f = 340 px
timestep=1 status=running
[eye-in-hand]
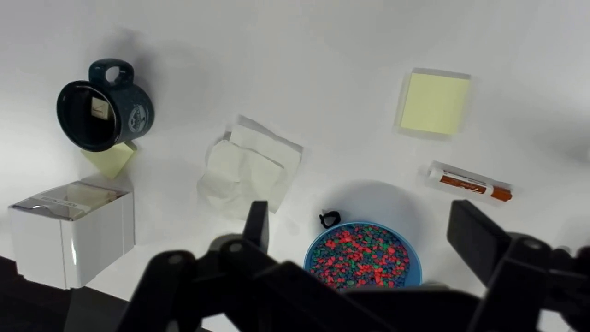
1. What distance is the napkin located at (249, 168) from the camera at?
approximately 22.4 inches
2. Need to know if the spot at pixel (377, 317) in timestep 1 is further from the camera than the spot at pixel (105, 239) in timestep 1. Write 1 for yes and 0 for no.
0
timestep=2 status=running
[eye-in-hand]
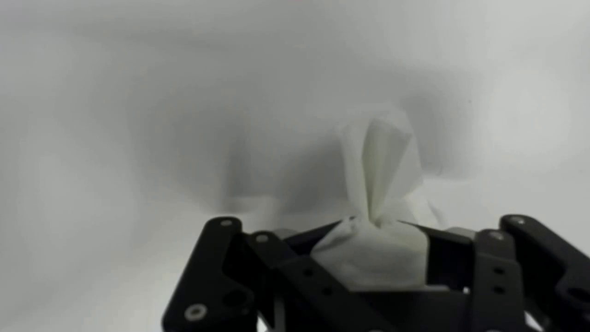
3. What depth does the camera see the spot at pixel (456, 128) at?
approximately 7.1 inches
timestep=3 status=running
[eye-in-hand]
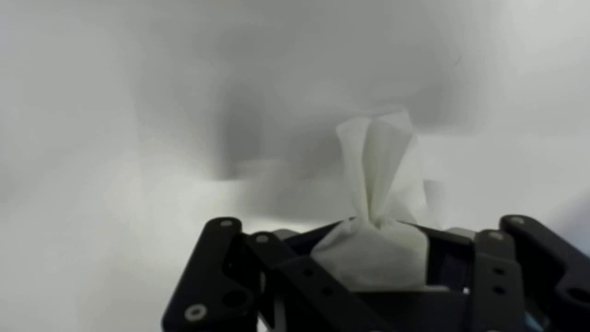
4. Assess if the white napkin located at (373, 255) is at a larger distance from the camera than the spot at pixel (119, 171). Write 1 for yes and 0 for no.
0
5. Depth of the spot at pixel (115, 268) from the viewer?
approximately 7.1 inches
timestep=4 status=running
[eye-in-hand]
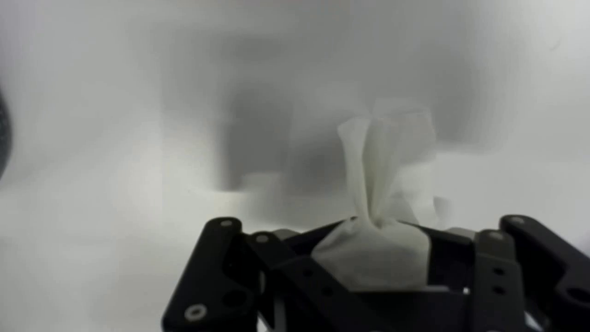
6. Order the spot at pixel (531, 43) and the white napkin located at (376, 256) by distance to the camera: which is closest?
the white napkin located at (376, 256)
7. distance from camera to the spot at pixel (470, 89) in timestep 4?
approximately 6.1 inches
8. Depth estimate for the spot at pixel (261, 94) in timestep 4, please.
approximately 5.6 inches
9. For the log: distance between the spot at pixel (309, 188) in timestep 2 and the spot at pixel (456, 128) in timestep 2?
approximately 3.3 inches
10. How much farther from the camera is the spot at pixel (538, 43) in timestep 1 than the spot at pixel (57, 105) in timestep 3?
11.8 inches
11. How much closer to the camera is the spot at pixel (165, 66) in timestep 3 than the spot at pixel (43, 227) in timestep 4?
0.8 inches
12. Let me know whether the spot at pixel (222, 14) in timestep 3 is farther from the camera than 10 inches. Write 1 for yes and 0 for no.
0
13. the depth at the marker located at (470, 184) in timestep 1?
approximately 19.4 inches
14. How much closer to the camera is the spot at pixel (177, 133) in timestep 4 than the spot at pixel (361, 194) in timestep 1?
15.9 inches
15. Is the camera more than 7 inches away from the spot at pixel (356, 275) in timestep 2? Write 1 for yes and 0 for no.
0
